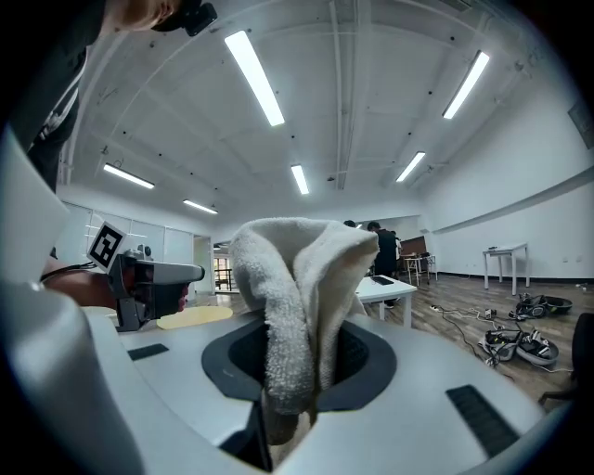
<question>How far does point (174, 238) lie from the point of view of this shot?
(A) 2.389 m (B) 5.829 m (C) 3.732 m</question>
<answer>C</answer>
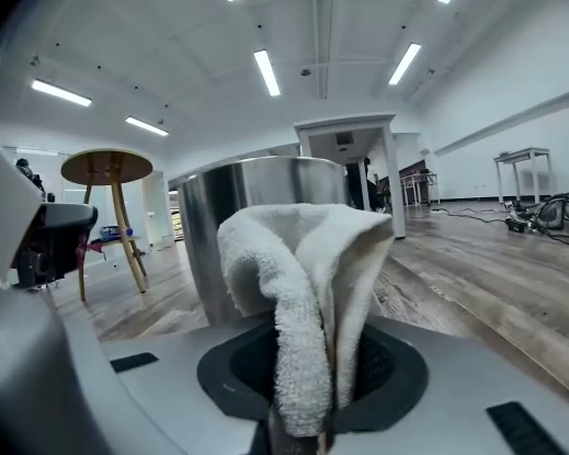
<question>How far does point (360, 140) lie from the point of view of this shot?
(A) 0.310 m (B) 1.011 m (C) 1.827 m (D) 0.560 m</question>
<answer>B</answer>
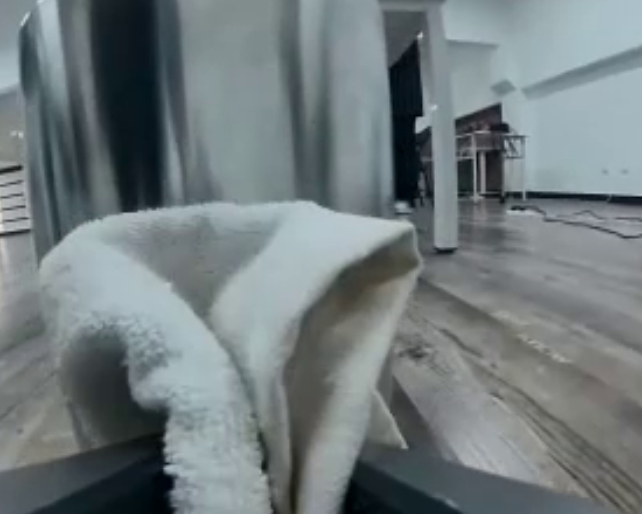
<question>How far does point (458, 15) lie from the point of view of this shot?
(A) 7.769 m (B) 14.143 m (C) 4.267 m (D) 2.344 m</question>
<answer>C</answer>
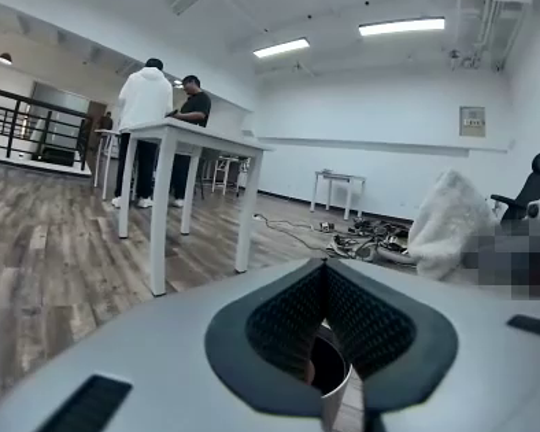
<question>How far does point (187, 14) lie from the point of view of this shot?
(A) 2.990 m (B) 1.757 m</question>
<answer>A</answer>
